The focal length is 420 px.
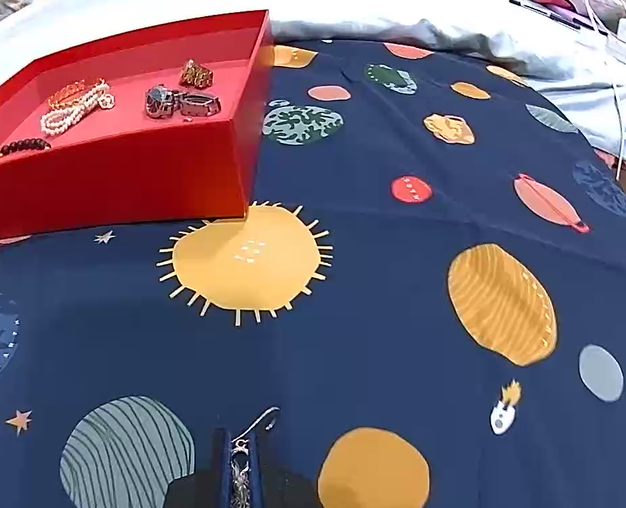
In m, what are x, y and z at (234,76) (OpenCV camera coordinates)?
(-0.058, -0.151, 0.325)

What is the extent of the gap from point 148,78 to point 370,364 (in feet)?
1.084

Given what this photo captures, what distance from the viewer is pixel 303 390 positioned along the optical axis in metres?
0.132

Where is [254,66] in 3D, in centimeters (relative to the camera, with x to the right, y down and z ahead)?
(-2.8, -10.7, 21.9)

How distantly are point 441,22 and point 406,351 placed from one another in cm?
38.0

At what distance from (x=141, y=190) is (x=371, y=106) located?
17.1 centimetres

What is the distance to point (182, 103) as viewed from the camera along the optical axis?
272 millimetres

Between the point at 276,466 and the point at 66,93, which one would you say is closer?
the point at 276,466

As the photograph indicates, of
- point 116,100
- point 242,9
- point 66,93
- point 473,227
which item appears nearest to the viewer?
point 473,227

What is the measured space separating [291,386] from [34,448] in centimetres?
9.7

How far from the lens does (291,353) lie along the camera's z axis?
142 millimetres

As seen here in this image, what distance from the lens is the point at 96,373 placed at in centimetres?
13.5

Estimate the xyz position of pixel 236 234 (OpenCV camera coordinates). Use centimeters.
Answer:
(-3.3, -0.9, 18.2)

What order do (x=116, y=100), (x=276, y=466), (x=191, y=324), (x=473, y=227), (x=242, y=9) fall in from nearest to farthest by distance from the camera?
(x=276, y=466), (x=191, y=324), (x=473, y=227), (x=116, y=100), (x=242, y=9)

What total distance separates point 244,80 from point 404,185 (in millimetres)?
92

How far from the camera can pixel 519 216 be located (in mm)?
198

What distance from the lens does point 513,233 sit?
0.188 meters

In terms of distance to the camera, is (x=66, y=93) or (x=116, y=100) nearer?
(x=116, y=100)

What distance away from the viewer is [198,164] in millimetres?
169

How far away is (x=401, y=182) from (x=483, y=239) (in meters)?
0.051

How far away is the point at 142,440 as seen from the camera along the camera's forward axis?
118 mm

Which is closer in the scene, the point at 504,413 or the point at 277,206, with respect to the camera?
the point at 504,413

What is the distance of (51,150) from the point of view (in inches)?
6.10
